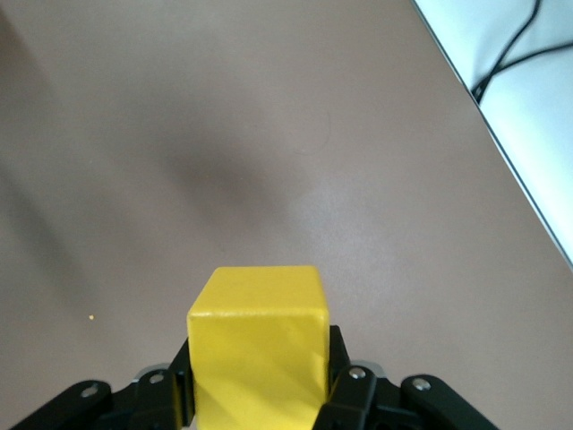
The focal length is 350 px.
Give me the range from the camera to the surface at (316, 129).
36.9 cm
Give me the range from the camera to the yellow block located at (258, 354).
12.4 cm
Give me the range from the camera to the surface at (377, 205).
37.7 cm
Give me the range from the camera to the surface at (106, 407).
10.5 cm
